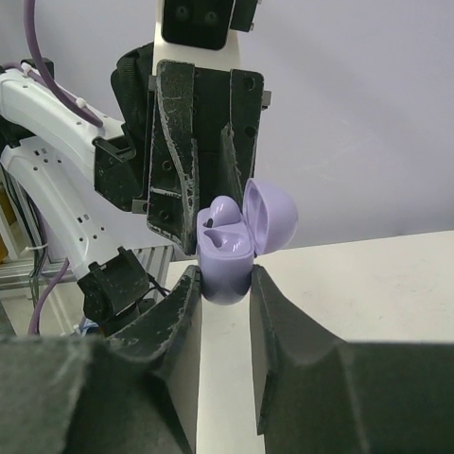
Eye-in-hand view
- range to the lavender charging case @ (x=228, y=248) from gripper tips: 1.3 centimeters
